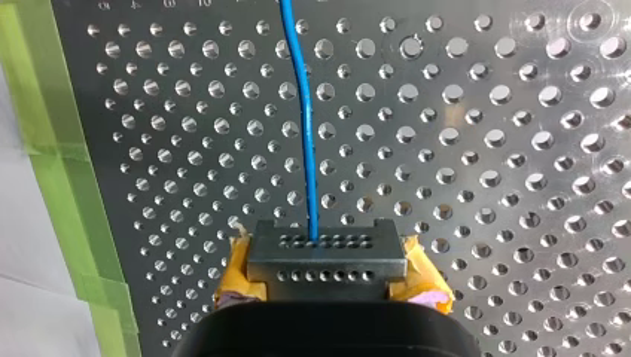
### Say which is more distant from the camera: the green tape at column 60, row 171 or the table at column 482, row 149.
The more distant is the green tape.

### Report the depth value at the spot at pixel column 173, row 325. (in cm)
I'd say 32.6 centimetres.

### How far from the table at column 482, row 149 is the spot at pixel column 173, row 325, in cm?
Somewhere around 24.5 centimetres.

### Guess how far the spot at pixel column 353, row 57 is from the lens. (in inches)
About 8.3 inches from the camera.

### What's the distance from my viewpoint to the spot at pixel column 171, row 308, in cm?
Depth: 31.9 centimetres.

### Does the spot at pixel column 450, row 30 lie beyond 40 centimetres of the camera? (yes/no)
no

